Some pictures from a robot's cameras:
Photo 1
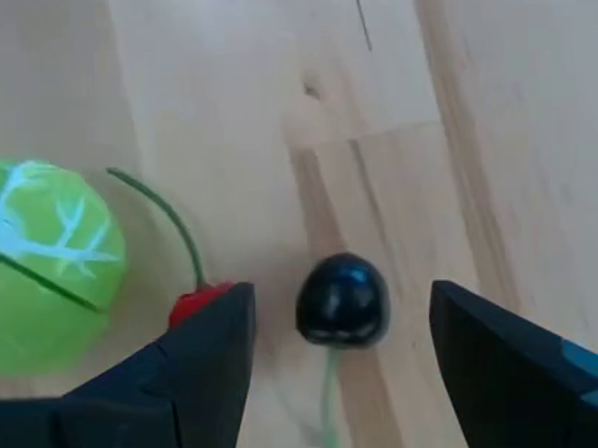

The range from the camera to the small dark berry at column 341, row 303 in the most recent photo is 0.118 meters.
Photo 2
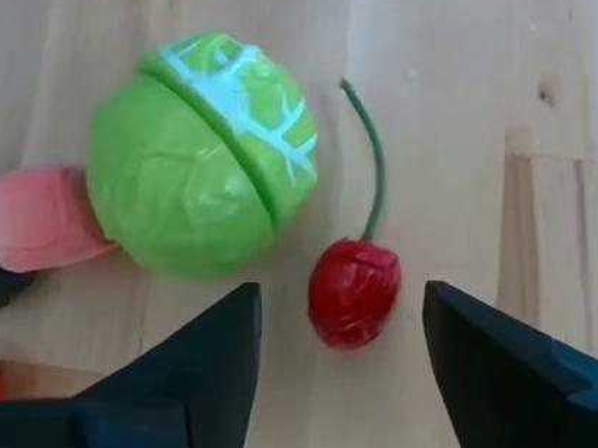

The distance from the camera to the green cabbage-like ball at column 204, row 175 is 0.093 meters.
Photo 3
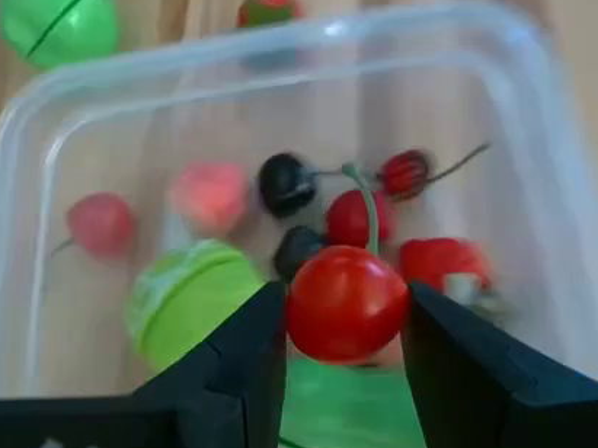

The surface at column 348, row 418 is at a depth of 0.160 meters.
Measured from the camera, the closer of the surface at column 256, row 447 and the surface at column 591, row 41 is the surface at column 256, row 447.
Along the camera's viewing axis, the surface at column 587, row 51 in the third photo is 0.201 meters out.
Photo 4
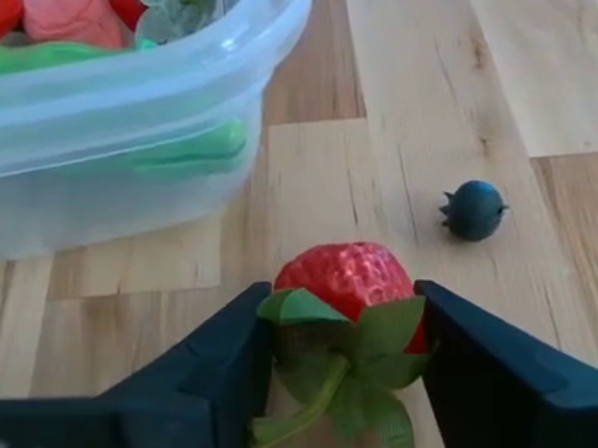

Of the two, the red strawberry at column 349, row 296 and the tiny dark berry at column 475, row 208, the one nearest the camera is the red strawberry.
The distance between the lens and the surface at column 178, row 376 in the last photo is 0.065 meters.
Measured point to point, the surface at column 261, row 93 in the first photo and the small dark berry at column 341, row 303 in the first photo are 0.069 meters apart.
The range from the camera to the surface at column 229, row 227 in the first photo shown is 0.142 meters.
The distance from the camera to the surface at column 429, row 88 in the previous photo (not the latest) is 0.206 meters.
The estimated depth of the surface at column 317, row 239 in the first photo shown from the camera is 0.145 meters.
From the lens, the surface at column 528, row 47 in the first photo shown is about 0.143 meters away.
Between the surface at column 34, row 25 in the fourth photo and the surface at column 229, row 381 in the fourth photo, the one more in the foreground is the surface at column 229, row 381 in the fourth photo.
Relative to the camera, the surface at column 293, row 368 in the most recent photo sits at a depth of 0.097 meters.
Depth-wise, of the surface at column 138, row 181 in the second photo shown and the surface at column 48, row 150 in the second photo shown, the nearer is the surface at column 138, row 181 in the second photo shown.
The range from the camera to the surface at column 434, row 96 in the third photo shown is 0.204 meters.
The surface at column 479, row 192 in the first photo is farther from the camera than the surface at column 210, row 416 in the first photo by 0.072 meters.
